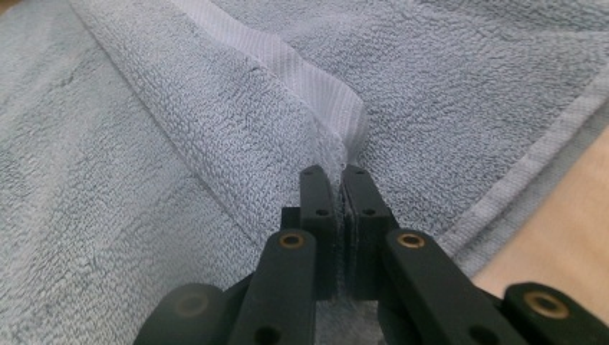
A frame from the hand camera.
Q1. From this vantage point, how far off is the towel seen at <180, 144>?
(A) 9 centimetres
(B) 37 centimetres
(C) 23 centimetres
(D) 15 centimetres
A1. D

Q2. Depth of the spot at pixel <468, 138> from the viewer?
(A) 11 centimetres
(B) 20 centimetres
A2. A

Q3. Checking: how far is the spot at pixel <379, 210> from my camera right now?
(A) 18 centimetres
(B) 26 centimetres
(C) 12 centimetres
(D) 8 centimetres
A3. D

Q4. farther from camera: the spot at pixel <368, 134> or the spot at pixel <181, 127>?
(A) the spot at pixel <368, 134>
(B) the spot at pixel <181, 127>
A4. B

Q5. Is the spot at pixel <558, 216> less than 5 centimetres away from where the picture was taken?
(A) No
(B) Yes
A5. A

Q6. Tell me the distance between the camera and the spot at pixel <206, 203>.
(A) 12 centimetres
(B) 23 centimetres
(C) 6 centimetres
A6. A

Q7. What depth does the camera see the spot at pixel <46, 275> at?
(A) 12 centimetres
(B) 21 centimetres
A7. A

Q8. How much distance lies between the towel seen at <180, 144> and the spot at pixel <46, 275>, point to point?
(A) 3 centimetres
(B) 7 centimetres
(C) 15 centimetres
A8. B

